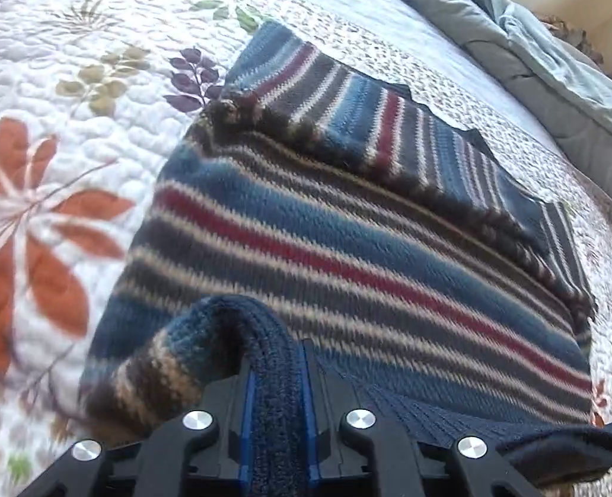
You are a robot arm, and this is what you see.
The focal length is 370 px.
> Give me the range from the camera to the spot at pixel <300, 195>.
about 255 mm
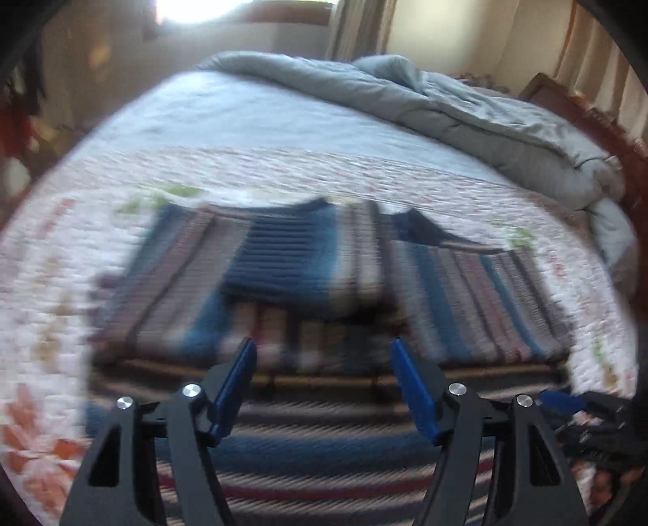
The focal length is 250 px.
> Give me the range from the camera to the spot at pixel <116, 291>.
about 168 mm
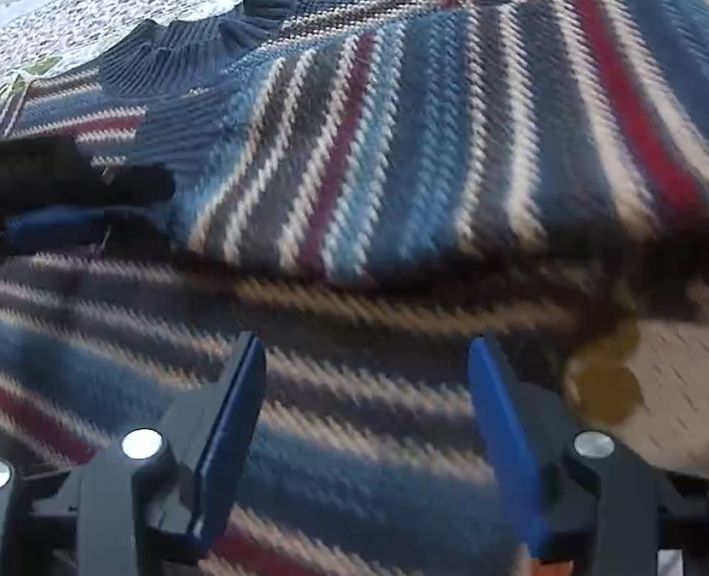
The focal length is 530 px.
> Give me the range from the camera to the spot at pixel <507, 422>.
about 92 mm
